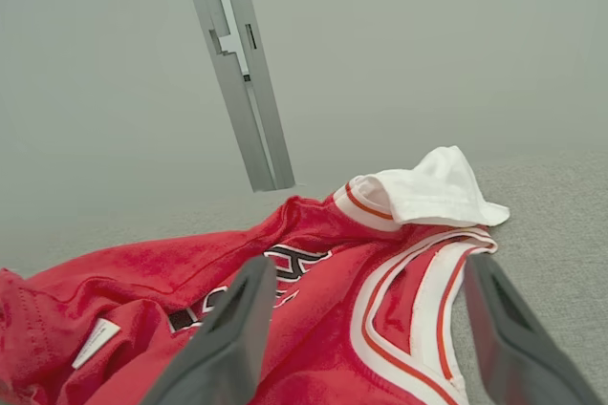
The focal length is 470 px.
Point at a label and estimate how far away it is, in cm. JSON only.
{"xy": [104, 330], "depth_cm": 23.0}
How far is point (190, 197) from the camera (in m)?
0.814
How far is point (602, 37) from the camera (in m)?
0.672
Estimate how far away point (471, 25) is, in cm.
67.0
